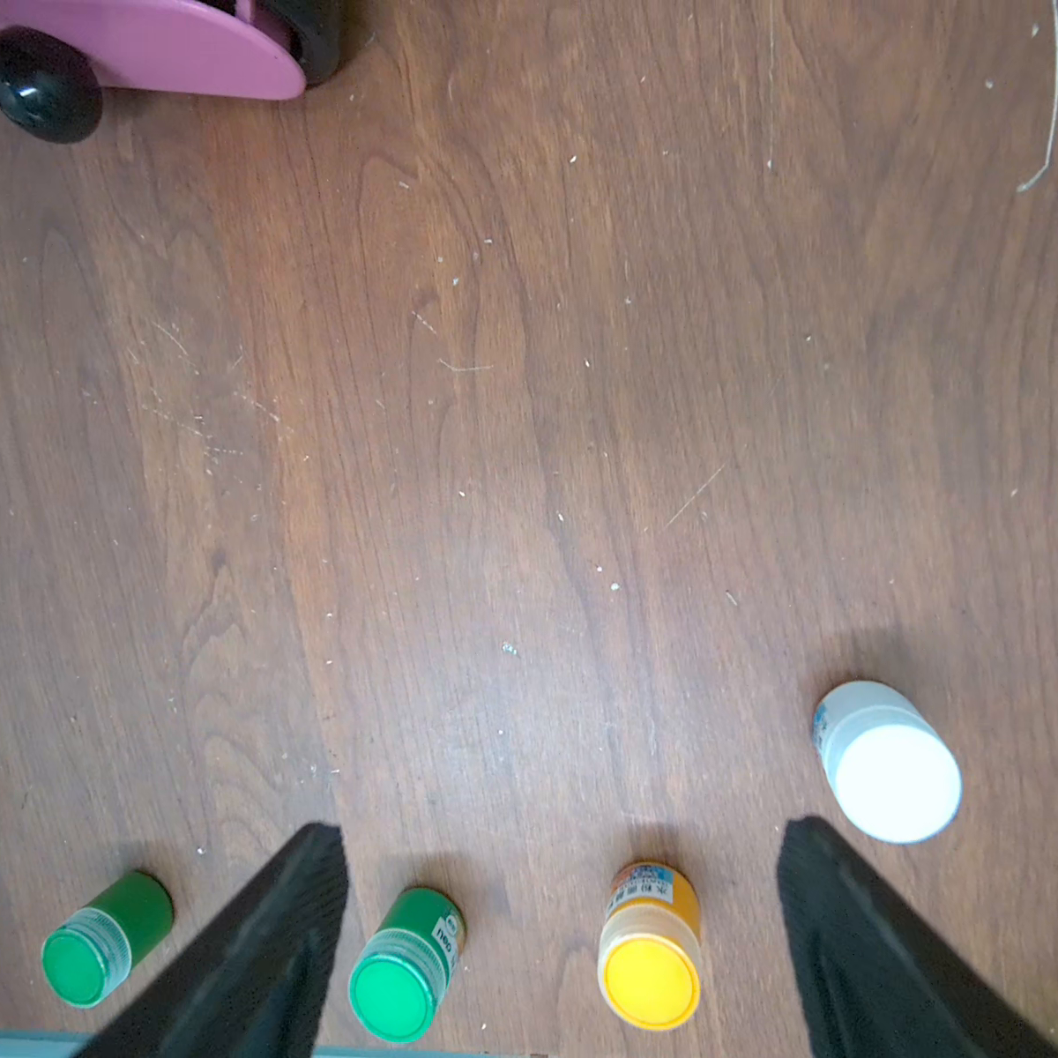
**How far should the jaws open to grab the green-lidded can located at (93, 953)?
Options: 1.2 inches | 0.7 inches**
1.2 inches

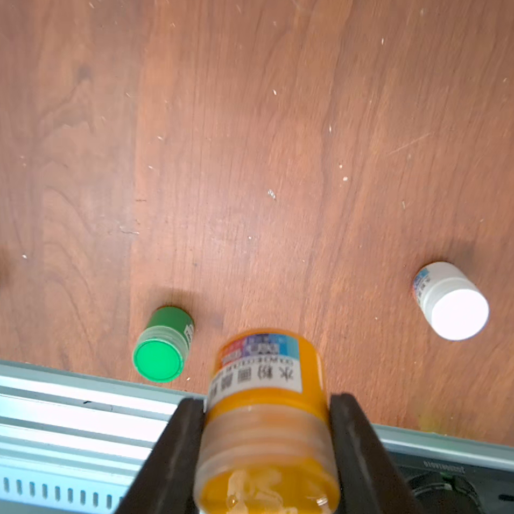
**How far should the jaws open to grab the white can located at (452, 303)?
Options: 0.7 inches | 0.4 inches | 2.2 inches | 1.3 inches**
1.3 inches

